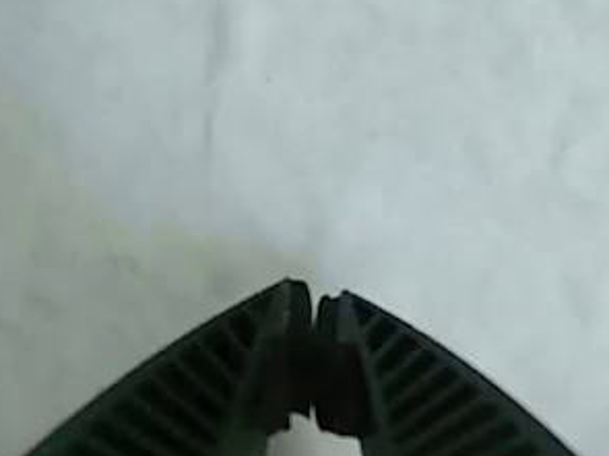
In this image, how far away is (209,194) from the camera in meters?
0.167

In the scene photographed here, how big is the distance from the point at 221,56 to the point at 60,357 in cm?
6.0

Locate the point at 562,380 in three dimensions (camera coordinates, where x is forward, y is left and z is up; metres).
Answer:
(0.171, -0.048, -0.028)

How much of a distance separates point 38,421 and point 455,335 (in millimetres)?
75

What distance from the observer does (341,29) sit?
16.8cm

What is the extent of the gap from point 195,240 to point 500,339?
0.191 ft

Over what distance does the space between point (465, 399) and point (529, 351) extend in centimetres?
6.8

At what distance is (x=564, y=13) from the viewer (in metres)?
0.170

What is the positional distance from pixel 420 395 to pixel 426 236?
0.205 feet

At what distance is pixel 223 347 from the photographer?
12.4 cm

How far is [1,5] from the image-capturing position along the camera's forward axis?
16.8 centimetres

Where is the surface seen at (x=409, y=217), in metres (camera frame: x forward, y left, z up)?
(0.168, -0.019, 0.002)

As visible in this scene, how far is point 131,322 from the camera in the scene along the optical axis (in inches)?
6.56

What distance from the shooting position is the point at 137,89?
0.550 feet

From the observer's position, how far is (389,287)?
0.168 m

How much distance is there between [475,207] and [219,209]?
46 mm

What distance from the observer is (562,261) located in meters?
0.170

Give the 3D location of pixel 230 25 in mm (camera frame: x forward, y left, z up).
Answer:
(168, 13, 37)
